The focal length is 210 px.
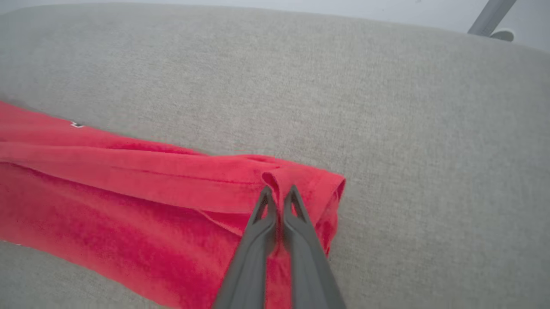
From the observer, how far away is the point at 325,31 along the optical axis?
25.5 cm

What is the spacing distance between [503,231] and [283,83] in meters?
0.21

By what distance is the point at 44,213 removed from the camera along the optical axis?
0.16m

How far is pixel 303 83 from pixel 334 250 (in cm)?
15.4

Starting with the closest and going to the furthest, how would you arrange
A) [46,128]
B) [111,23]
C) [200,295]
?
[200,295] < [46,128] < [111,23]

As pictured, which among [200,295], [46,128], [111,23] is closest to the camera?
[200,295]

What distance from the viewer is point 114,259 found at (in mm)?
147

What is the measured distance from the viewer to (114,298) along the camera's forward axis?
5.73 inches

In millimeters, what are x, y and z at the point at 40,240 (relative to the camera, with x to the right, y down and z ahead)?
(-185, 69, 157)

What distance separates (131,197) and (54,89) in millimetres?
191

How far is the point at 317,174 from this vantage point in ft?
0.44

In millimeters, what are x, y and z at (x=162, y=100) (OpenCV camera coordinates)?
(-112, -53, 210)

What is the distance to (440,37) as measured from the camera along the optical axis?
244mm

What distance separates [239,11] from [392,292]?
34.5 cm

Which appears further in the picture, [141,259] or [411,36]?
[411,36]

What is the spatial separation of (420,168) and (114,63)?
1.096 ft

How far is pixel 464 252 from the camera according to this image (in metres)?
0.14

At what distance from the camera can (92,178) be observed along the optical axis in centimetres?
16.3

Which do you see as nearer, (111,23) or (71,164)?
(71,164)

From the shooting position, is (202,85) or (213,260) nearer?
(213,260)

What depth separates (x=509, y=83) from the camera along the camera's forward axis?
20.4 centimetres

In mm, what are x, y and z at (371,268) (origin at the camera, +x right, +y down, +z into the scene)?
(64, 76, 139)

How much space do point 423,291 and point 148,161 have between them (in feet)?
0.68
